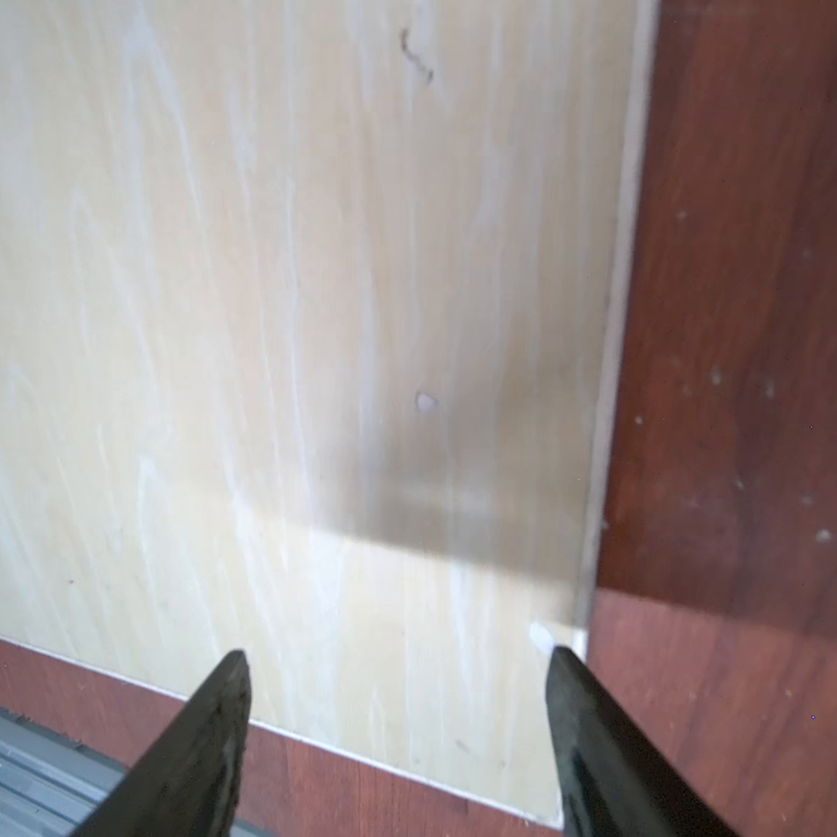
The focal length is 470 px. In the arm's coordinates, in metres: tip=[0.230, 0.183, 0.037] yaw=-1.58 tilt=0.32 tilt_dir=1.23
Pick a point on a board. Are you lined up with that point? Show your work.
Board: at (194, 274)
Going straight down, the gripper lands at: (437, 585)
Error right in the picture ≈ -0.061 m
Error up in the picture ≈ 0.069 m
Picture right, in the arm's axes = (cos(yaw), sin(yaw)) = (cos(-1.58), sin(-1.58)) = (-0.009, -1.000)
Picture up, in the arm's axes = (-sin(yaw), cos(yaw)) = (1.000, -0.009)
Move = error right * picture right + error up * picture up = -0.061 * (-0.009, -1.000) + 0.069 * (1.000, -0.009) = (0.070, 0.060) m
Target = tip + move = (0.230, 0.183) + (0.070, 0.060) = (0.300, 0.243) m
Length of the move = sqrt(0.070^2 + 0.060^2) = 0.092 m
Lined up (within 0.02 m)? 0.092 >= 0.02, so no
